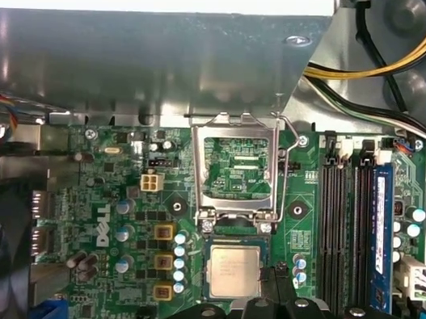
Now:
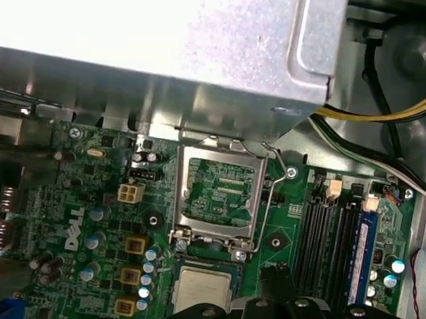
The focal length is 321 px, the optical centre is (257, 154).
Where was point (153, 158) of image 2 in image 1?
[169, 146]
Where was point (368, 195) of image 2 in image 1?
[379, 151]
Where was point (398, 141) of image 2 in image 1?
[401, 96]
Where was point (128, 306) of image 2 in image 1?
[165, 291]
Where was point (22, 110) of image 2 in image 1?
[37, 120]
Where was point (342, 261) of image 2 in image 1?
[364, 218]
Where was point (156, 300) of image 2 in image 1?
[191, 282]
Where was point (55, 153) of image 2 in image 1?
[75, 154]
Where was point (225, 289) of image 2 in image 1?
[256, 261]
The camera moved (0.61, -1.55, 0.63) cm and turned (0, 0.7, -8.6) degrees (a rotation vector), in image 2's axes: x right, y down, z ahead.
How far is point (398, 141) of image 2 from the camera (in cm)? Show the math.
In image 1: (401, 96)
Lens distortion: small
Without the rotation = (401, 96) rotated by (0, -0.7, 8.6) degrees = (403, 118)
Disparity in y = 118 − 141 = -23 px
Pixels from centre = 118 − 154 = -36 px
Depth = (focal length × move down − pixels from centre × move ahead) / disparity = (321 × (-1.55) − (-36) × 0.63) / (-23) = (-497.55 − (-22.68)) / (-23) = -474.87 / (-23) = 20.6 cm
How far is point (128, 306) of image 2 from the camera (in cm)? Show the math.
In image 1: (165, 291)
Lens distortion: small
Without the rotation = (165, 291) rotated by (0, -0.7, 8.6) degrees = (141, 276)
Disparity in y = 276 − 306 = -30 px
Pixels from centre = 276 − 154 = 122 px
Depth = (focal length × move down − pixels from centre × move ahead) / disparity = (321 × (-1.55) − 122 × 0.63) / (-30) = (-497.55 − 76.86) / (-30) = -574.41 / (-30) = 19.1 cm
